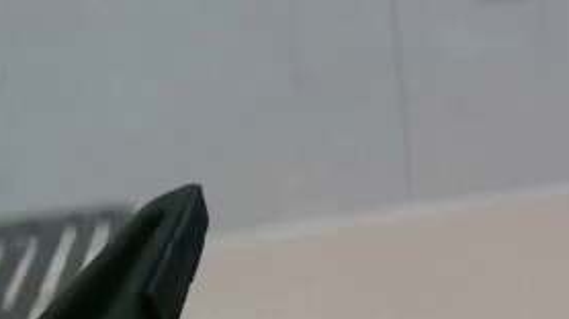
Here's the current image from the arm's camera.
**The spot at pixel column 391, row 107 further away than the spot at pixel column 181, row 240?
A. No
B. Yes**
B.

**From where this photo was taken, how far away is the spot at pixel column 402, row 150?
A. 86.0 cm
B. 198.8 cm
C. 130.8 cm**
A.

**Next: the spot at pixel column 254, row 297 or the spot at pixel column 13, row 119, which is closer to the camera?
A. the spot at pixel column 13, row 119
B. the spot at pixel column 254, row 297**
B.

